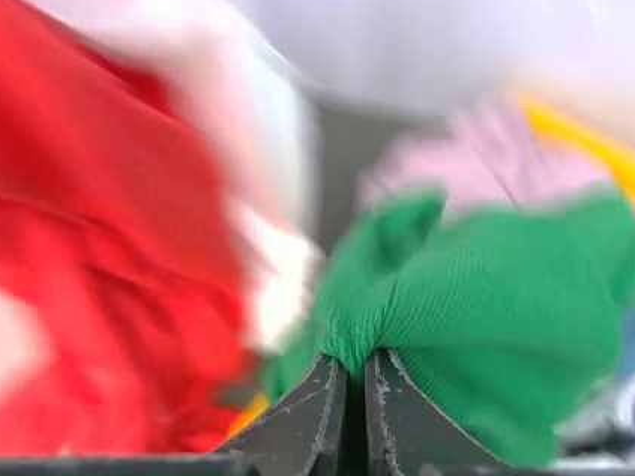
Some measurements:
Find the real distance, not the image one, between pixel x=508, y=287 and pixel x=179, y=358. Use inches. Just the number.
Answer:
13.3
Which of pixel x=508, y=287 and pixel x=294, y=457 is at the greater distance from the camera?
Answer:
pixel x=508, y=287
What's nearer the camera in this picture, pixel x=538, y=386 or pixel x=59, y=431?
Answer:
pixel x=538, y=386
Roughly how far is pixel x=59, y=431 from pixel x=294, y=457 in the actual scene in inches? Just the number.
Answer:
15.4
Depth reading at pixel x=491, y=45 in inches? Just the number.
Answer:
18.6
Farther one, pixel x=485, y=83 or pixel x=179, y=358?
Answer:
pixel x=485, y=83
